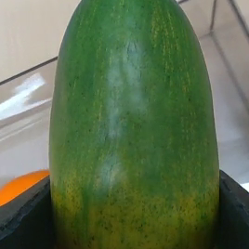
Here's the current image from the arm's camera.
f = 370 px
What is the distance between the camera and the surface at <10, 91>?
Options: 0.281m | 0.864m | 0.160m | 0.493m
0.281m
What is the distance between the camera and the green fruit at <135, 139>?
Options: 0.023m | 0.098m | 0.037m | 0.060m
0.098m
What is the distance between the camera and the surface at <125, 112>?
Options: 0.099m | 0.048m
0.099m
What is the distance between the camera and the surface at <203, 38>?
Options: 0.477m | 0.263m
0.263m
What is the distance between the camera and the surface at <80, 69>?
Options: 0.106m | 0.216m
0.106m
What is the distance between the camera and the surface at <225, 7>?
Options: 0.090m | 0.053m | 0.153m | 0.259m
0.259m
